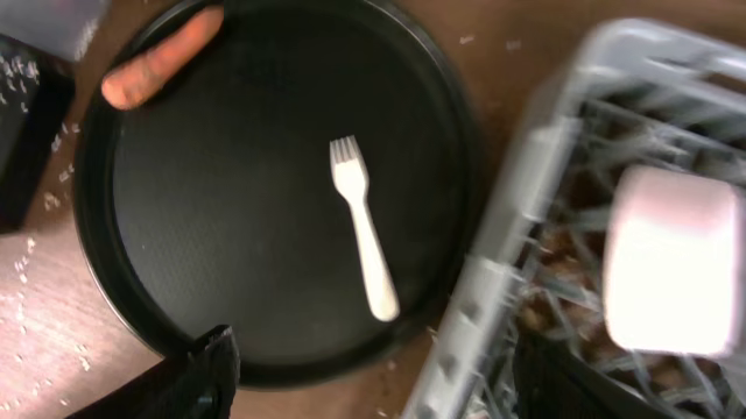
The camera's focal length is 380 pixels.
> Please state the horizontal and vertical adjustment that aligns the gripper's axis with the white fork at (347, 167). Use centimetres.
left by 2.0 cm / down by 2.9 cm
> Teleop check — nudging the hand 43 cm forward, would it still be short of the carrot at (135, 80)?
no
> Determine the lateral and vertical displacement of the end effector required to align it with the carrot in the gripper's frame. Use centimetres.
left by 20.8 cm / up by 3.7 cm
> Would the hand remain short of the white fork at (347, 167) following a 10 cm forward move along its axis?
yes
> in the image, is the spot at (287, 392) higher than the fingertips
no
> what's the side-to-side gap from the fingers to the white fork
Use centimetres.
left by 2.0 cm
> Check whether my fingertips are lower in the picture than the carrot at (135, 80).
yes
